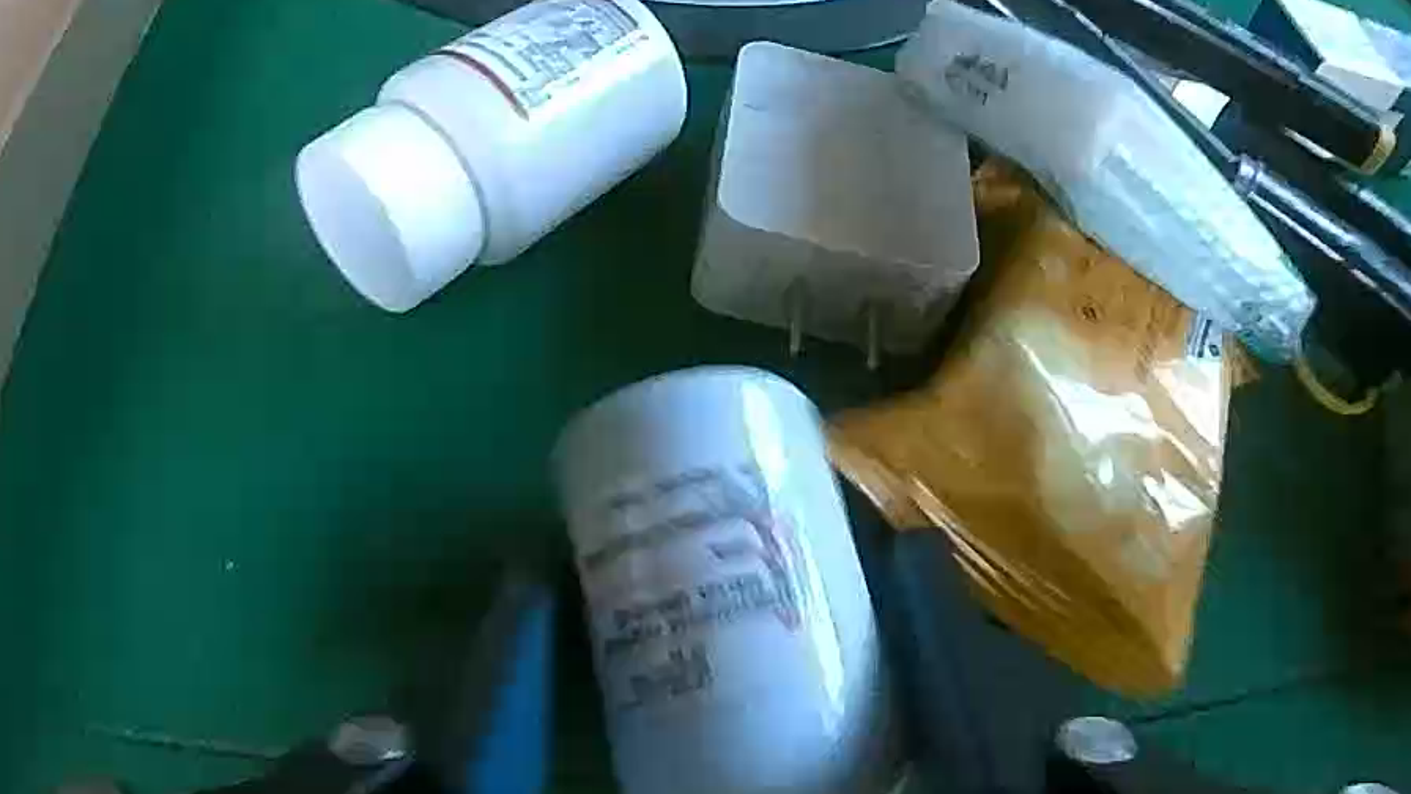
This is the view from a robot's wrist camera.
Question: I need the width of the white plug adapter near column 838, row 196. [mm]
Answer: About 45mm.

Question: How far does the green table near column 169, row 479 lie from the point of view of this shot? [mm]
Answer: Depth: 127mm.

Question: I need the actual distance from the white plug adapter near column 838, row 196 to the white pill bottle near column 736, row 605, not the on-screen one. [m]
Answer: They're about 0.077m apart.

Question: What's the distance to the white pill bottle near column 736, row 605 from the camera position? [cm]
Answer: Its depth is about 10.1cm.

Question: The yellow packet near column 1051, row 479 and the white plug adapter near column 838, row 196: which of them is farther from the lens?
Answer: The white plug adapter is further.

